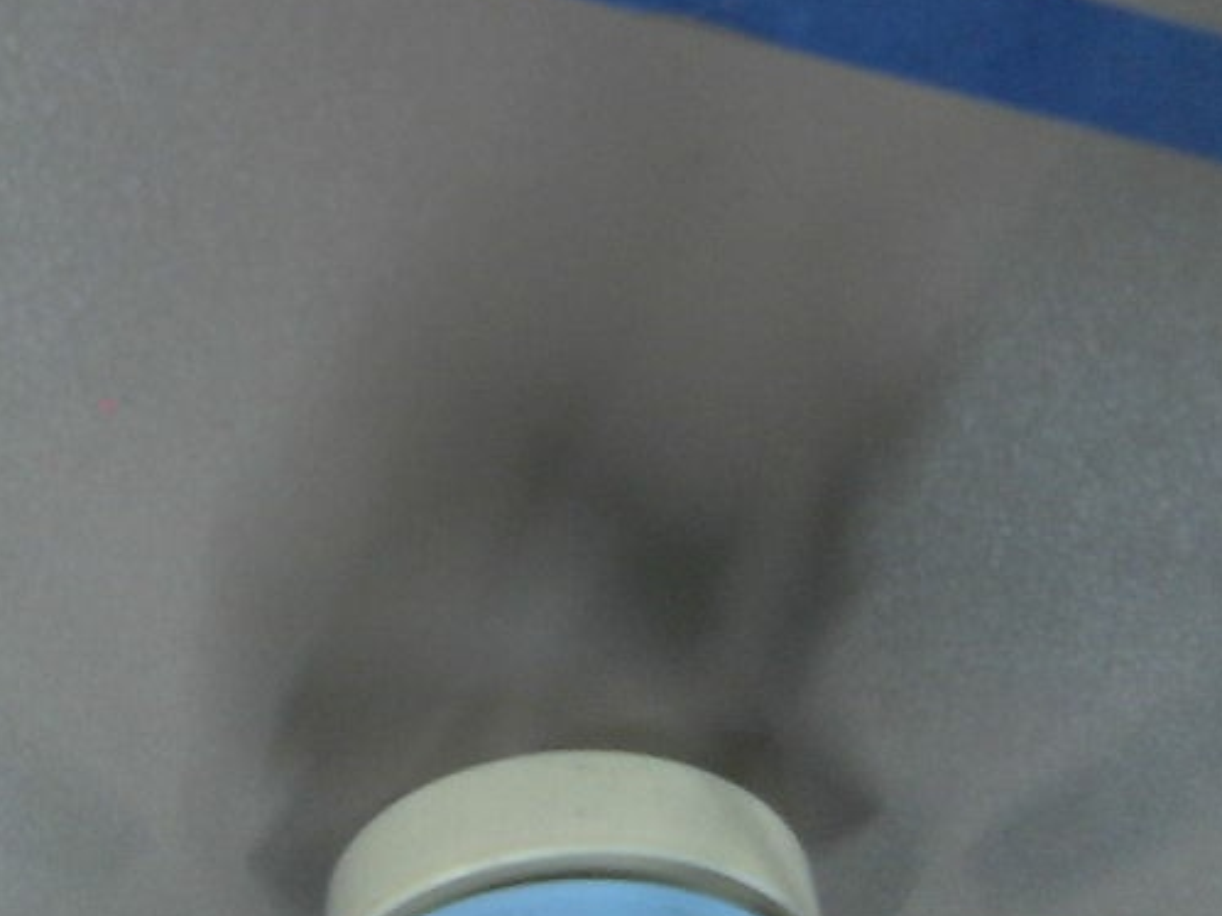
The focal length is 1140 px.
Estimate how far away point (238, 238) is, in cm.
11.4
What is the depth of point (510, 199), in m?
0.112
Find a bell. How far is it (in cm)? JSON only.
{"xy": [576, 863], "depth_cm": 13.1}
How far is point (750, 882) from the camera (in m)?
0.135
